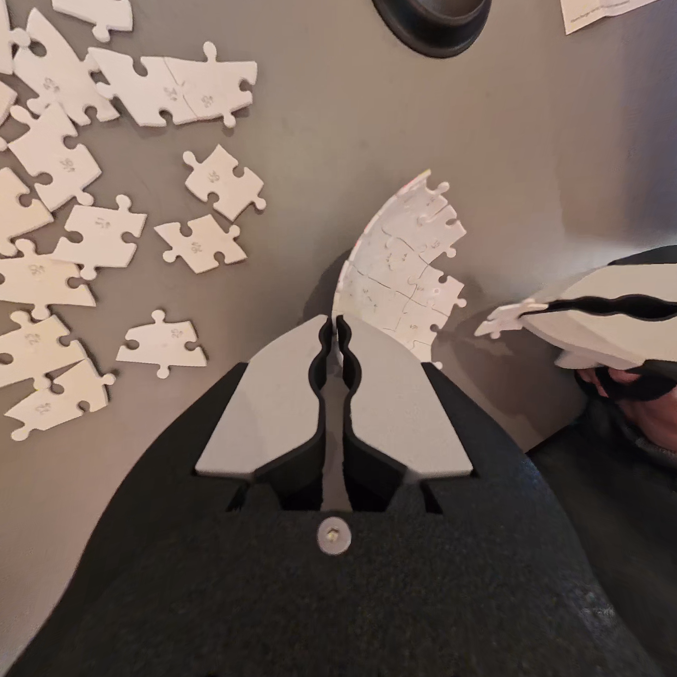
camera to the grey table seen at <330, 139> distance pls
0.161 m

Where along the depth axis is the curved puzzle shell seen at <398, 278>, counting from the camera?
0.166 m

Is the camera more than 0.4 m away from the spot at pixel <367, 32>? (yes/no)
no

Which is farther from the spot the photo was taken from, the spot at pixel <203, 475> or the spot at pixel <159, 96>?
the spot at pixel <159, 96>

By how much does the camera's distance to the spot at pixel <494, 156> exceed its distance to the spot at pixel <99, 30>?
0.081 m

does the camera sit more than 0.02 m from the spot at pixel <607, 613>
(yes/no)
yes

